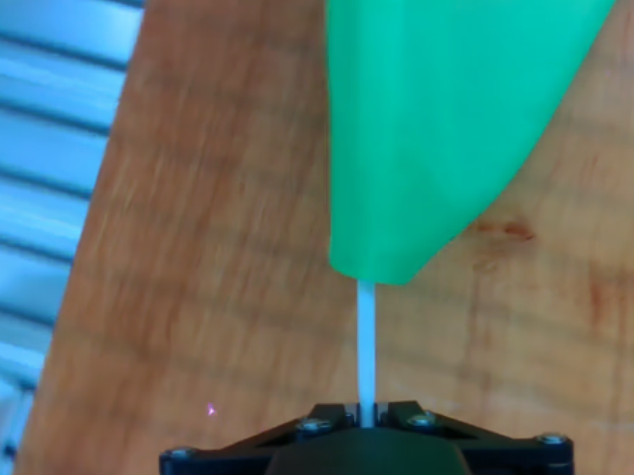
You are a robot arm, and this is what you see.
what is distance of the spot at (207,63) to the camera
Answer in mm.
385

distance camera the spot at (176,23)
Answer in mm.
386

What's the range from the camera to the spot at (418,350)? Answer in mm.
371

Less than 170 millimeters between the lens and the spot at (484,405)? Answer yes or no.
no

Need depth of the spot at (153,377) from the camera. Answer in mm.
382

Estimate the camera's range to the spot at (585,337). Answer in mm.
364

